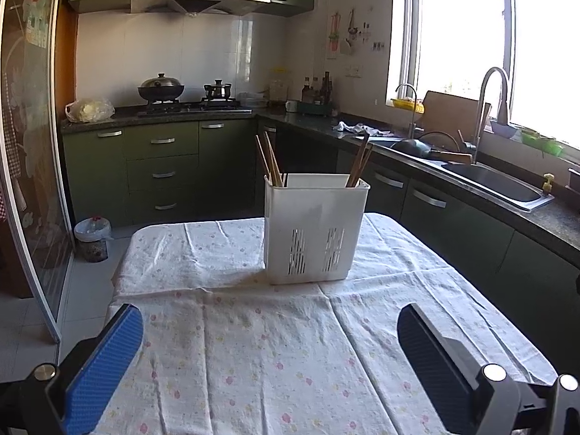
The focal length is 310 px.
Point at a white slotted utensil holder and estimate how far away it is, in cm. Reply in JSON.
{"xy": [311, 231], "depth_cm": 43.6}
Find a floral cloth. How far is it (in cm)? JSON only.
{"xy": [272, 375], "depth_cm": 31.5}
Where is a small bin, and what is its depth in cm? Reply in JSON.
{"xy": [90, 238], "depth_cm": 162.7}
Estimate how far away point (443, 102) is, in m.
1.299
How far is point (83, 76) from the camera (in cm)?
183.4
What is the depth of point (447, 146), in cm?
120.7
